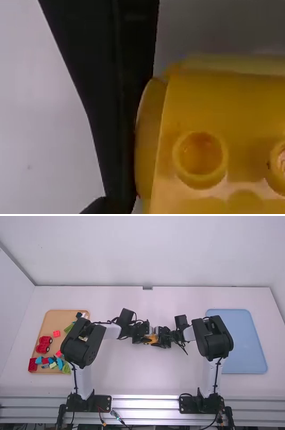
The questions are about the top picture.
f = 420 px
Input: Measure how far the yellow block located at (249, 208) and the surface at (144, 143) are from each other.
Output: around 3 centimeters
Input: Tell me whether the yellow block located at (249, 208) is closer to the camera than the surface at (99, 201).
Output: yes
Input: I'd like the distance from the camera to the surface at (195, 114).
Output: around 8 centimeters
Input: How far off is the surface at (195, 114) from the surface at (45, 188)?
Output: around 8 centimeters
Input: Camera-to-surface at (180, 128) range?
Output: around 8 centimeters
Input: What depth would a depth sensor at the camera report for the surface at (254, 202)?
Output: around 7 centimeters
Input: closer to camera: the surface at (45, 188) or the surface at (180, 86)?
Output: the surface at (180, 86)
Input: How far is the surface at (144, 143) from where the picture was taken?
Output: around 9 centimeters
